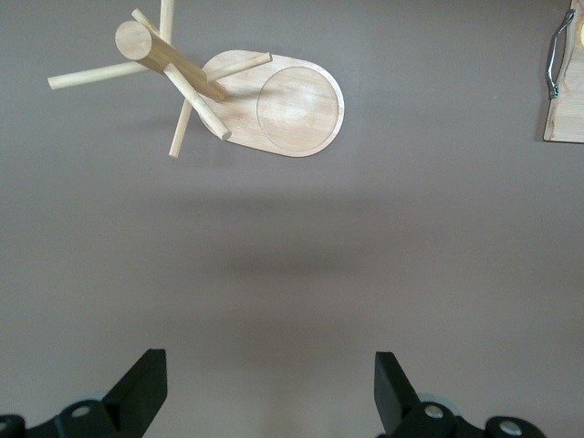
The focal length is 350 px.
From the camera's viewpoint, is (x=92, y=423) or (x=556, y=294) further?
(x=556, y=294)

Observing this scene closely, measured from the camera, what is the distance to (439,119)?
522 millimetres

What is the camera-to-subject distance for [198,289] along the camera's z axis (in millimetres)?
582

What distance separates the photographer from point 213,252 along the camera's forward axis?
56.7cm

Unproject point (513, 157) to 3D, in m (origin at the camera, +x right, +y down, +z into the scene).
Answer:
(0.334, -0.100, 0.537)

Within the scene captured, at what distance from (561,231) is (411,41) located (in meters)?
0.386

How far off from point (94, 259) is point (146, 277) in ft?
0.286

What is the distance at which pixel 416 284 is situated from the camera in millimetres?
585

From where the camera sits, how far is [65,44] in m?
0.493

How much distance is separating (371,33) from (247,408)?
25.59 inches

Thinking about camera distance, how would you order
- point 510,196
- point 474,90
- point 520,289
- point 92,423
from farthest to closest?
point 520,289 → point 510,196 → point 474,90 → point 92,423

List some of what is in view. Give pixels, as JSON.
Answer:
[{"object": "rack", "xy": [187, 70]}]

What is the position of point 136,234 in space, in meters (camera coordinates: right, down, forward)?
(-0.251, 0.018, 0.558)

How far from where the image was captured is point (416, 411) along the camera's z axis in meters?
0.105

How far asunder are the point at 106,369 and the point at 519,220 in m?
0.739

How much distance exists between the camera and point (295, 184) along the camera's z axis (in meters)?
0.543

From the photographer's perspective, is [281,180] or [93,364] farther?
[93,364]

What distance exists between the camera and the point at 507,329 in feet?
1.993
